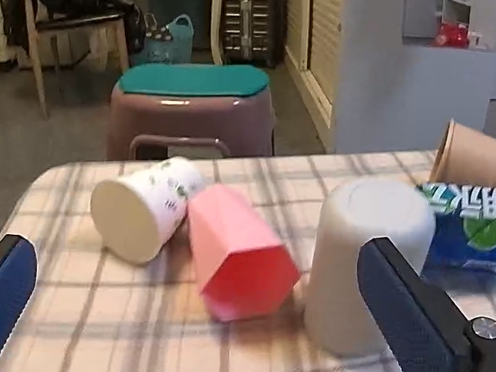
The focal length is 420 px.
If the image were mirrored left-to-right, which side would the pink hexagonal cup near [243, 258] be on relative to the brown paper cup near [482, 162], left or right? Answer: right
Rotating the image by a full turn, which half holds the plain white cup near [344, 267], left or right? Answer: right
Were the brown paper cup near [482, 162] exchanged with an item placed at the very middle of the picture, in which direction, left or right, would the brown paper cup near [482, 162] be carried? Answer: left
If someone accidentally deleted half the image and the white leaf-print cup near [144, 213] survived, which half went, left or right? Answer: right
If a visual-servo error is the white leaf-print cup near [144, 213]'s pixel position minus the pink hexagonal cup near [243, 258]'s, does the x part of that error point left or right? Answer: left
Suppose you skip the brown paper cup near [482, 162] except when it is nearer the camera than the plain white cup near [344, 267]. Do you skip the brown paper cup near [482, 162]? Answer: yes
